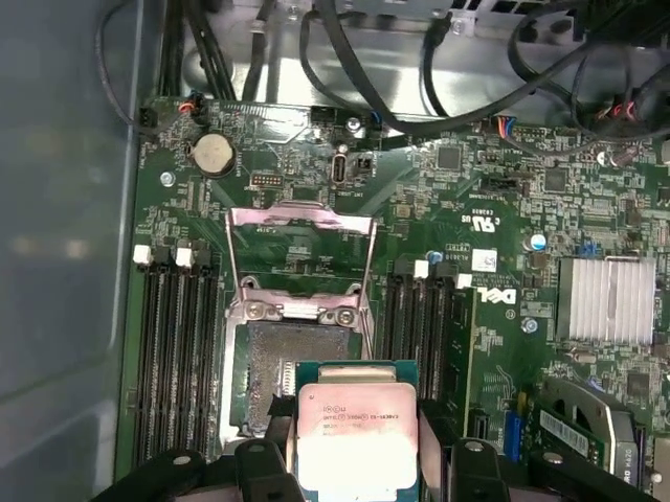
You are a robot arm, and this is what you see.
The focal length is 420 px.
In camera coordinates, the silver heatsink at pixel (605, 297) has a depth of 0.21 metres.
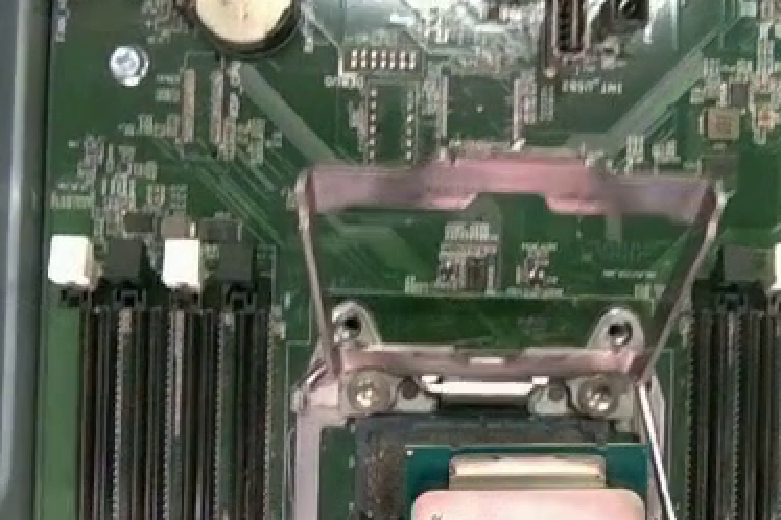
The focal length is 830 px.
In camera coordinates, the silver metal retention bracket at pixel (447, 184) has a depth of 0.17 metres.
